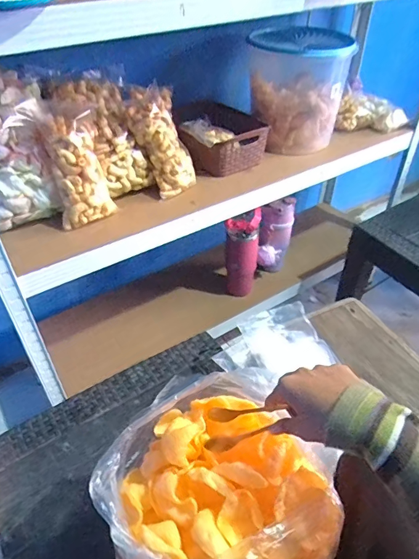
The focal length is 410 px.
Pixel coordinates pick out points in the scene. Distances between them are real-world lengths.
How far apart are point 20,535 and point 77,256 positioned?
48.0 cm

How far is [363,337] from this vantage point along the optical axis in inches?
32.23

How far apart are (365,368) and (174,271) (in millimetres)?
667

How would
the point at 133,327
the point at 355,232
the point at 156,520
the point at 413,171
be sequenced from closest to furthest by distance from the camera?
the point at 156,520 < the point at 355,232 < the point at 133,327 < the point at 413,171

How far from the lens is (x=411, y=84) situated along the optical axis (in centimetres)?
121.1

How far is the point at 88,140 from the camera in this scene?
31.11 inches

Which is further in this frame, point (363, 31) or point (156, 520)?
point (363, 31)

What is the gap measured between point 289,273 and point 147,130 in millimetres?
645

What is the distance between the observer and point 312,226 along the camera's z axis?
1.642m

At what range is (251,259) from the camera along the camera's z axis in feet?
3.839

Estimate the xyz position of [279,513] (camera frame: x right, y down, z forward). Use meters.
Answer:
(0.068, 0.226, 0.400)

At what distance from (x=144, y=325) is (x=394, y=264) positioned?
72.7 centimetres

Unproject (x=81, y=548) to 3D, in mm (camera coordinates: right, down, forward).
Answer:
(-170, 357, 549)

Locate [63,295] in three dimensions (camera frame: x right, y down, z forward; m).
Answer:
(-0.408, 0.044, 1.152)

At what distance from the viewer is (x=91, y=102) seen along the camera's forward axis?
2.759 feet

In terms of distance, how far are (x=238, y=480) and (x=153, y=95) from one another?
775mm

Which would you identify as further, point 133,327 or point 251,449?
point 133,327

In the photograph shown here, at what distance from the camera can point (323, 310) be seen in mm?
861

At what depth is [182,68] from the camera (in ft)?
3.412

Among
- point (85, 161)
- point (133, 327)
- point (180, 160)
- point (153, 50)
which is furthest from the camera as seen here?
point (133, 327)

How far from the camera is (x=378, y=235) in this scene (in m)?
1.070

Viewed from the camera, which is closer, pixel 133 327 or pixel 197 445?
pixel 197 445

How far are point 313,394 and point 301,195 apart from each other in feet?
4.351
